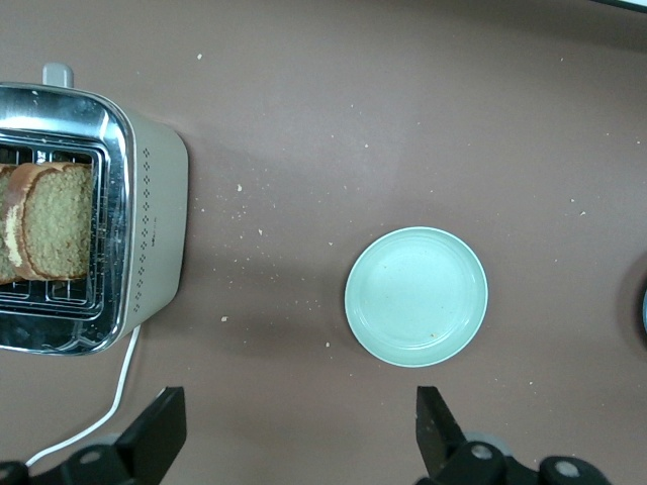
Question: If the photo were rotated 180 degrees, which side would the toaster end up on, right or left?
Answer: Right

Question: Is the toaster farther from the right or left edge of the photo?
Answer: Right

